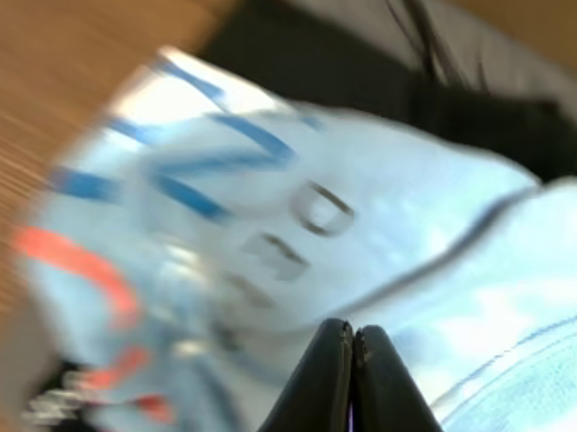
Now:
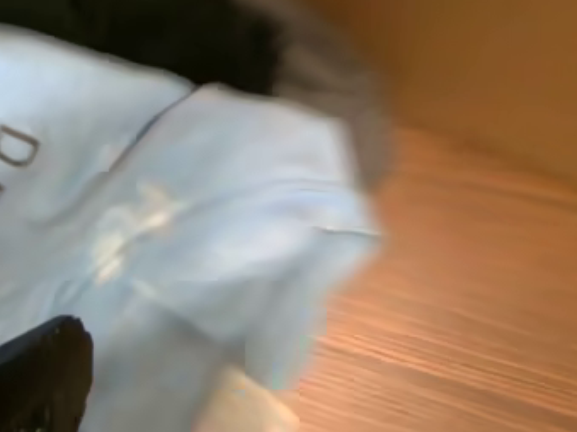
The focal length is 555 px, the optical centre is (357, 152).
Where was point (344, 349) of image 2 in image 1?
out of view
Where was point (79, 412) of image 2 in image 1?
on the gripper
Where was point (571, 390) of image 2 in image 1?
out of view
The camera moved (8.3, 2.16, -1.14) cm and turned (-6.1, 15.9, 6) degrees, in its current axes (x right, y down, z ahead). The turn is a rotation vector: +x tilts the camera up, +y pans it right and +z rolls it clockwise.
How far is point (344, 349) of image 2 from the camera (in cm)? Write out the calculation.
Same point in image 1: out of view, so can't triangulate
Depth by eye ≈ 36.5 cm
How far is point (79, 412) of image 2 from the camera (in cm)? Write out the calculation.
Same point in image 1: it moves with the camera, so can't triangulate
Depth by eye ≈ 9.2 cm
